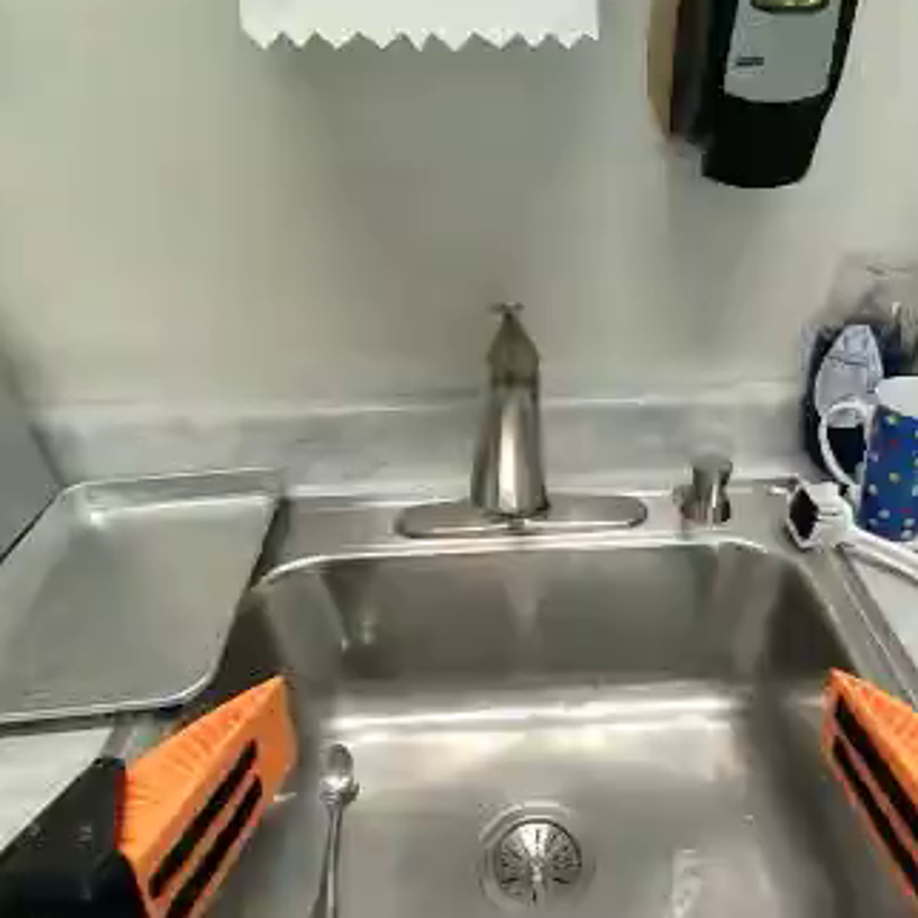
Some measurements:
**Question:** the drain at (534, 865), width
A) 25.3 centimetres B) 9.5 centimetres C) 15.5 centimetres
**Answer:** B

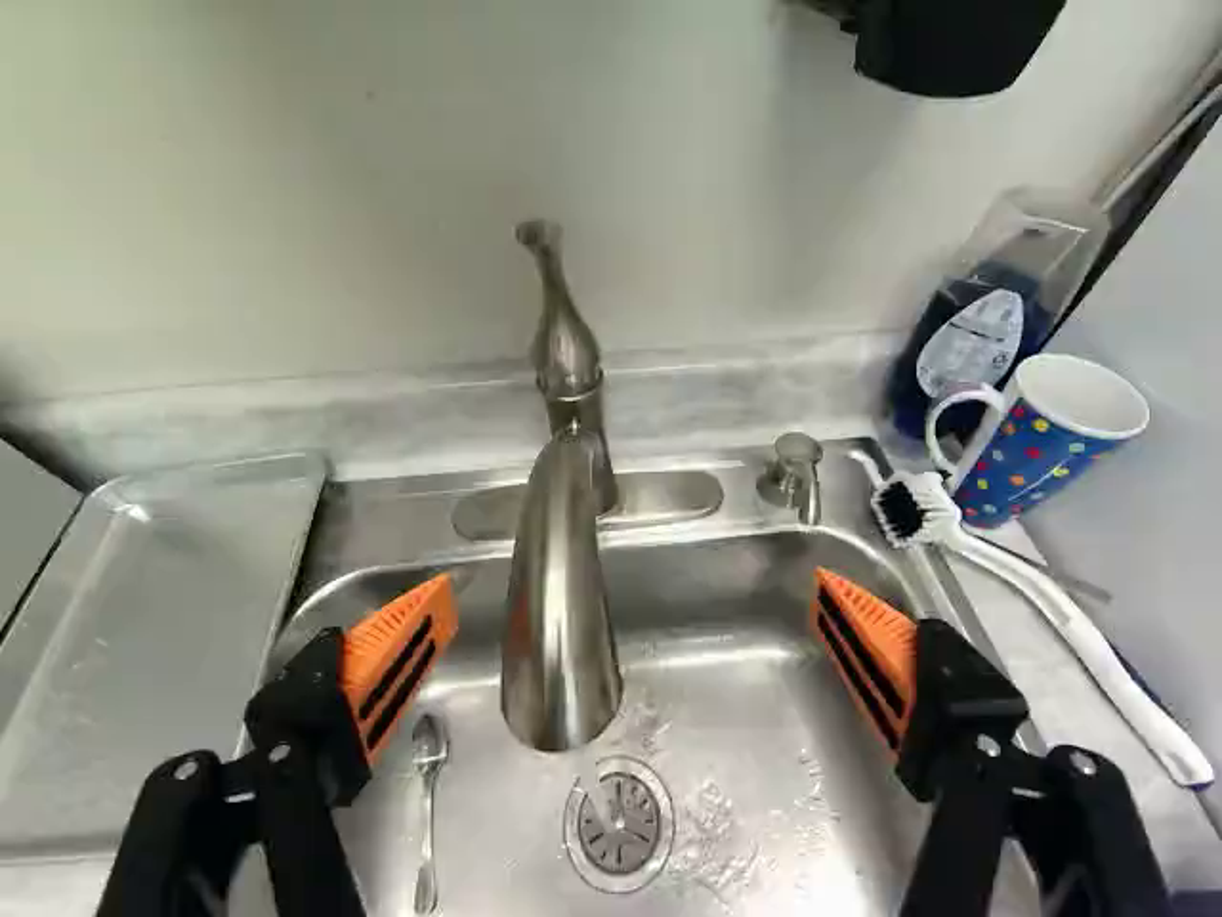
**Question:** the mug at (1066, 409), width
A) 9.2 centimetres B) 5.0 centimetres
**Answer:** A

